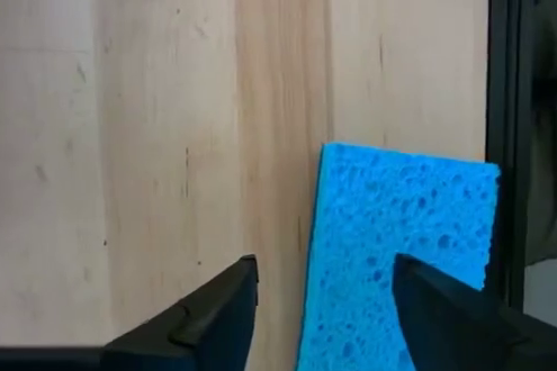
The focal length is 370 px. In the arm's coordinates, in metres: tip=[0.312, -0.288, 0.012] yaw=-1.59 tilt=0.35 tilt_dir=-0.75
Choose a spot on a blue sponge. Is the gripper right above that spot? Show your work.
Blue sponge: pixel (406, 202)
Where the gripper would land: (324, 265)
Error right in the image ~ 0.026 m
Error up in the image ~ 0.019 m
Image right, in the arm's axes = (cos(yaw), sin(yaw)) = (cos(-1.59), sin(-1.59)) = (-0.019, -1.000)
Image up, in the arm's axes = (-sin(yaw), cos(yaw)) = (1.000, -0.019)
Move = error right * image right + error up * image up = 0.026 * (-0.019, -1.000) + 0.019 * (1.000, -0.019) = (0.019, -0.026) m
New position = tip + move = (0.312, -0.288) + (0.019, -0.026) = (0.331, -0.314) m
Distance to move = sqrt(0.019**2 + (-0.026)**2) = 0.032 m
Lined up (within 0.02 m)? 0.032 >= 0.02, so no
